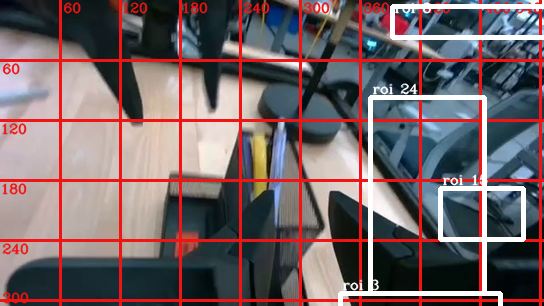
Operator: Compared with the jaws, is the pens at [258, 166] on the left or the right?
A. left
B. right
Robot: A
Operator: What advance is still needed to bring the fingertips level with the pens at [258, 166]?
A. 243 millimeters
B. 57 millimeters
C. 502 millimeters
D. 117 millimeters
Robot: D
